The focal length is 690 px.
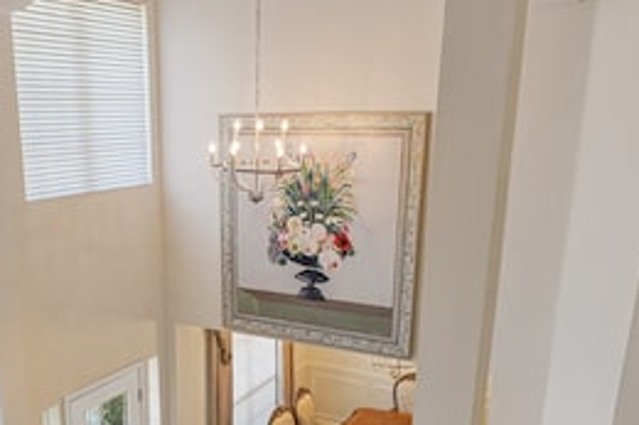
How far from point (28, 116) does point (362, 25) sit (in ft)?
7.60

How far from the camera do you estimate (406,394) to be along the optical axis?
26.4 ft

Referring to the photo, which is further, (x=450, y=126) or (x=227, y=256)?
(x=227, y=256)

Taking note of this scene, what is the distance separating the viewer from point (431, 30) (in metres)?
4.90

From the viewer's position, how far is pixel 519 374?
15.1 feet

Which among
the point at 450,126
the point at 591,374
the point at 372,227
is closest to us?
the point at 450,126

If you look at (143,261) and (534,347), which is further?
(143,261)

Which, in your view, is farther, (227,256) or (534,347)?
(227,256)

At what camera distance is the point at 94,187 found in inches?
196

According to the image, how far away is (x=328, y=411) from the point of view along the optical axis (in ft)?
28.5

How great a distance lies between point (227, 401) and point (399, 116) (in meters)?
3.33

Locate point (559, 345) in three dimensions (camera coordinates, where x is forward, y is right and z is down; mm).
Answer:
(4360, 1358, 808)

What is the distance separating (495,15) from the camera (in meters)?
2.72

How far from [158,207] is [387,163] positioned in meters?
1.91

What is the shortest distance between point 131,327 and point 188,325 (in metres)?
0.63

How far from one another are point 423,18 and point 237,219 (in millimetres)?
1856

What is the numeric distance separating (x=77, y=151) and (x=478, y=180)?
3.10 meters

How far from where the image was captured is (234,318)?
5.51 m

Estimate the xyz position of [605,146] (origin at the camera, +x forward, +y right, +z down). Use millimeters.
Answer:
(4192, 1464, -309)

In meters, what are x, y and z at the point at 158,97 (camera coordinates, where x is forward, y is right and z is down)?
(5.64, -1.32, -0.92)

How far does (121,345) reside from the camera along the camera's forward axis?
17.3 ft

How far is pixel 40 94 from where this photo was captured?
4562 mm

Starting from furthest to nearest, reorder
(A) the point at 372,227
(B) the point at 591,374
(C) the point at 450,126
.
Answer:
(A) the point at 372,227 > (B) the point at 591,374 > (C) the point at 450,126
